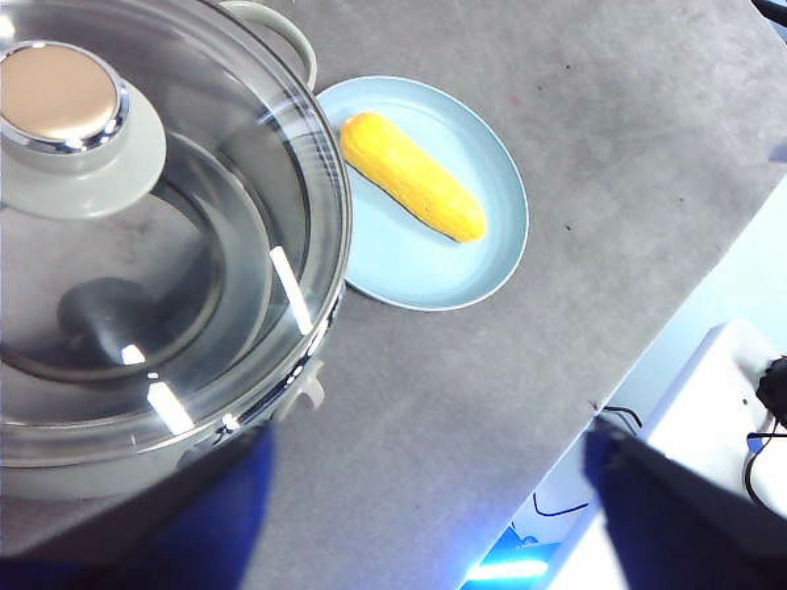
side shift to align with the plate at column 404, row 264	2 centimeters left.
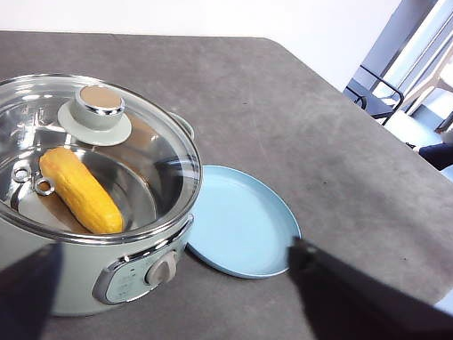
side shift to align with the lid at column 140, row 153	5 centimeters left.
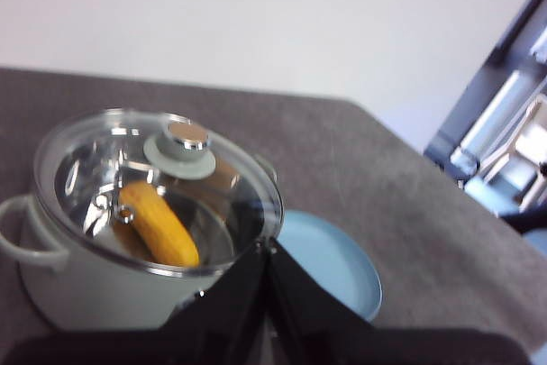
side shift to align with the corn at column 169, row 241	10 centimeters left.
